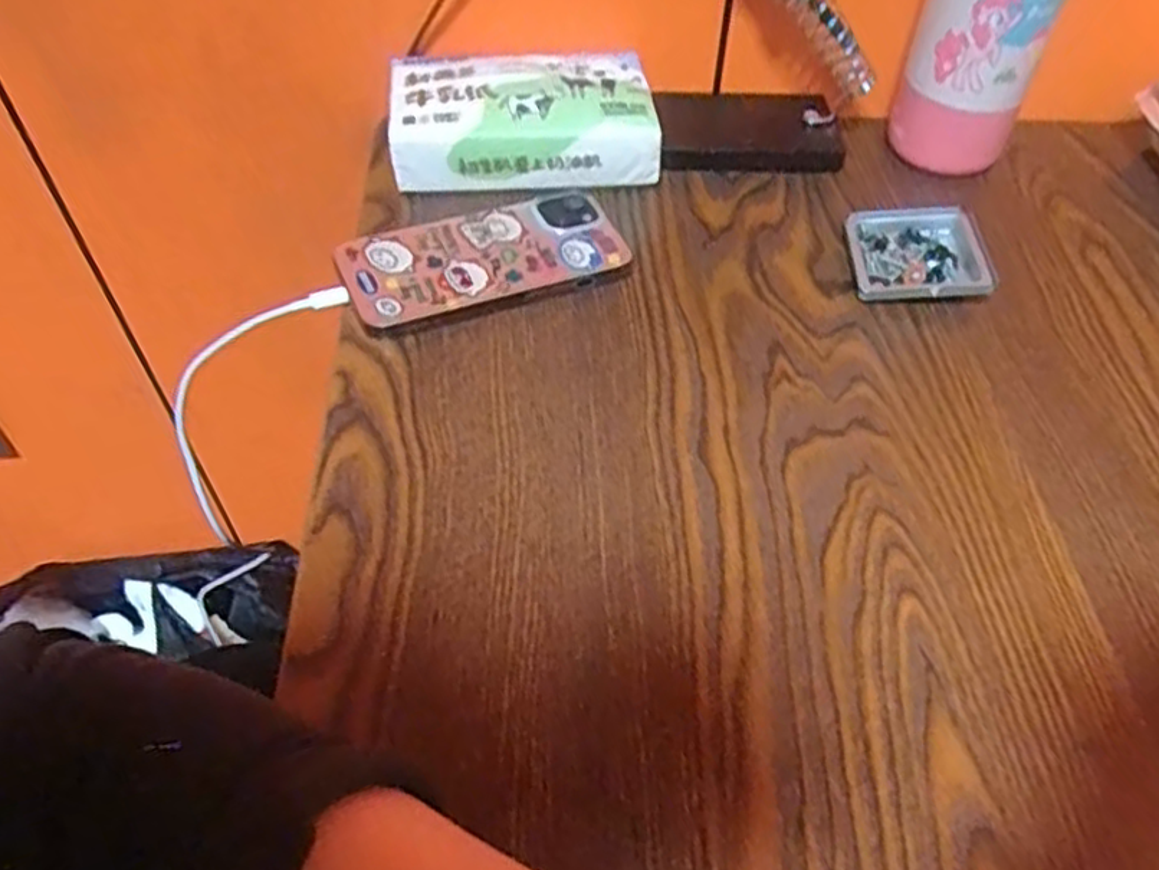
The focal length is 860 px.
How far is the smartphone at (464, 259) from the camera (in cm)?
43.9
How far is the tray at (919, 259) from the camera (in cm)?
45.4
